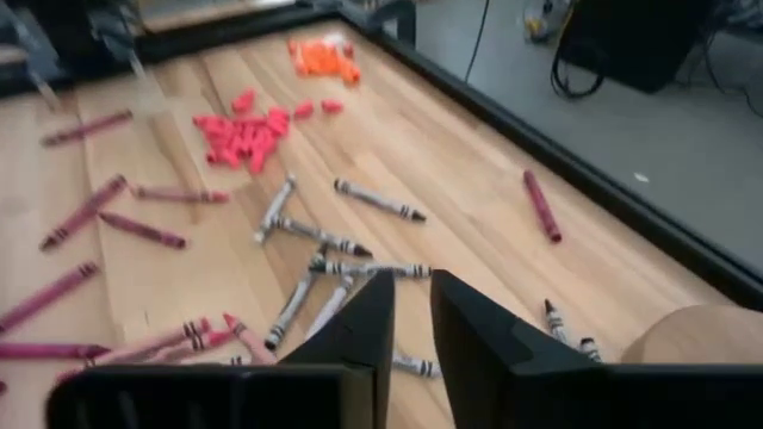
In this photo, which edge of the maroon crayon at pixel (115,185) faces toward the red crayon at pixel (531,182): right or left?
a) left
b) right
b)
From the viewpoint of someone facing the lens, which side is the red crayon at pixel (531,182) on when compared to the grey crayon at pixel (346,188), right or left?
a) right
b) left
b)
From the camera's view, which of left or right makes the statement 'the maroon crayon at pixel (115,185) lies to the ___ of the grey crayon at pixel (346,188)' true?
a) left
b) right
a)
